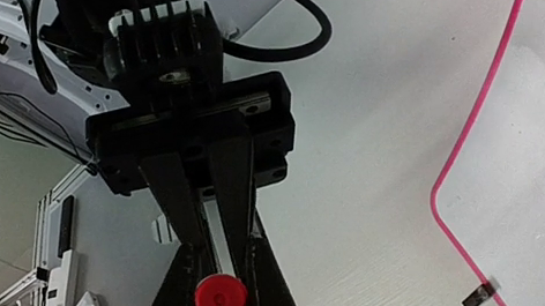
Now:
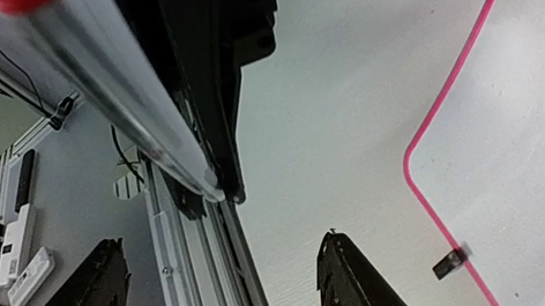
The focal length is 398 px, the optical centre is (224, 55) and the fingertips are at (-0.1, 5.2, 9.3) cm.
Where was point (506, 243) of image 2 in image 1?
[534, 275]
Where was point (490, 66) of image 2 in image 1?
[509, 104]
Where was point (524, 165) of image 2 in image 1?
out of view
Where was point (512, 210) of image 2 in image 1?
[538, 244]
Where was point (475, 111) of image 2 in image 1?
[496, 149]
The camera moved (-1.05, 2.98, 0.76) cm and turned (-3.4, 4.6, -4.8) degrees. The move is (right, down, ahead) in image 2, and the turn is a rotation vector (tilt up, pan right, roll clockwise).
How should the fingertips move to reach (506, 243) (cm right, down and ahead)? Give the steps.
In image 1: (534, 275)
Lens distortion: too large to triangulate
Depth by eye ≈ 21.5 cm
Right of the camera ≈ 20.4 cm
Down from the camera ≈ 13.6 cm
Offset = (right, down, depth) - fingertips = (20.4, 13.6, 21.5) - (-0.1, 5.2, 9.3) = (20.5, 8.4, 12.2) cm
Between the fingers? no
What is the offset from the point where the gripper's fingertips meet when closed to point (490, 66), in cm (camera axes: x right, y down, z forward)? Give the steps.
In image 1: (509, 104)
Lens distortion: too large to triangulate
Depth by eye ≈ 24.3 cm
Right of the camera ≈ 19.2 cm
Down from the camera ≈ 0.8 cm
Offset = (right, down, depth) - fingertips = (19.2, 0.8, 24.3) - (-0.1, 5.2, 9.3) = (19.3, -4.4, 15.0) cm
Between the fingers? no
